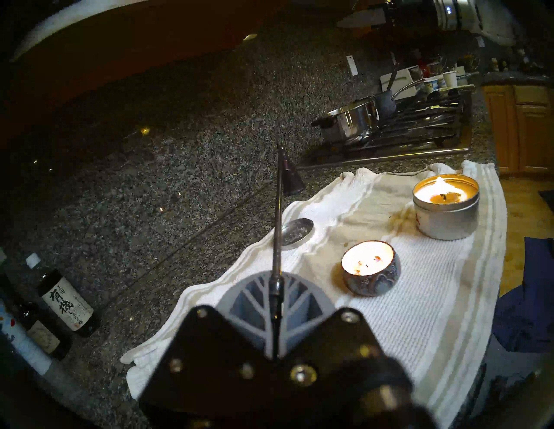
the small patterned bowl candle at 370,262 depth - 21.4 centimetres
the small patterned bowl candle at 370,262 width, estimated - 5.8 centimetres
